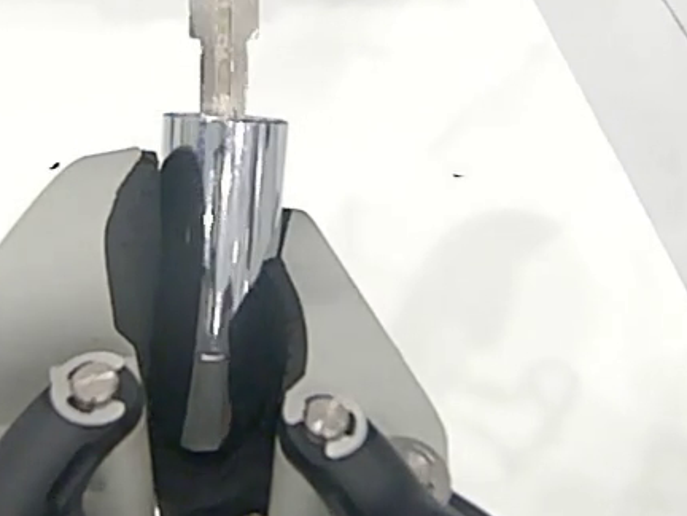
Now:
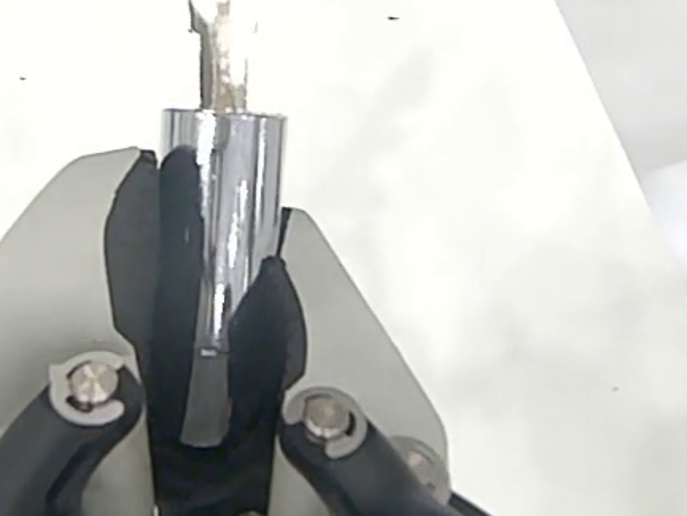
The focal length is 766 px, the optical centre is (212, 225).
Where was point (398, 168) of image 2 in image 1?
[465, 327]
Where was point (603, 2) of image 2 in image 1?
[648, 168]
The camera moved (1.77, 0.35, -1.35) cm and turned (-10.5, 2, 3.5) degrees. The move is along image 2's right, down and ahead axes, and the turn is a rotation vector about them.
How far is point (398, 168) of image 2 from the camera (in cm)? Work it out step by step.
In image 1: (465, 327)
Lens distortion: small
With the camera's turn undone = (465, 327) rotated by (10.5, -2, -3.5) degrees = (436, 171)
Parallax in x = 436 - 398 = 38 px
Pixels from centre = 436 - 212 = 224 px
Depth = (focal length · move right - pixels from centre · move ahead) / parallax = (766 · 1.77 - 224 · (-1.35)) / 38 = (1355.82 - (-302.4)) / 38 = 1658.22 / 38 = 43.6 cm
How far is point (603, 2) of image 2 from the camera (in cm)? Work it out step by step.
In image 1: (648, 168)
Lens distortion: too large to triangulate
Depth by eye ≈ 124.7 cm
